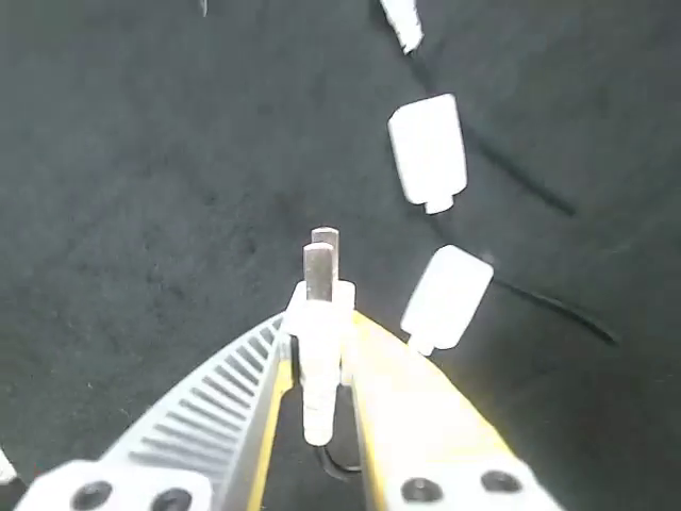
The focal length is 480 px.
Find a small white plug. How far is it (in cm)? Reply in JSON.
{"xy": [424, 128], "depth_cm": 25.4}
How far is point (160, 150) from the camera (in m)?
0.276
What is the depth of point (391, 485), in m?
0.075
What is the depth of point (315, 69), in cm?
27.2
